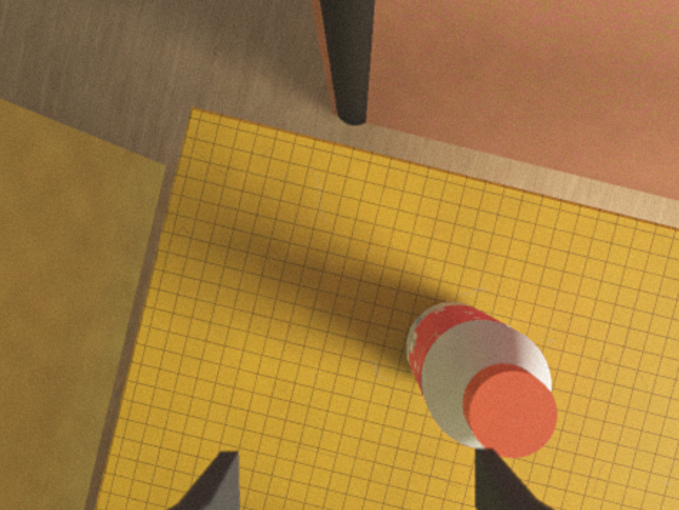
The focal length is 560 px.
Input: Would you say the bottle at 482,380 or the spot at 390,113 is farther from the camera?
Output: spot at 390,113
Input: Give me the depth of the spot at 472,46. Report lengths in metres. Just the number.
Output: 0.652
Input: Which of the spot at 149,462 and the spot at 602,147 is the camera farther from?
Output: spot at 602,147
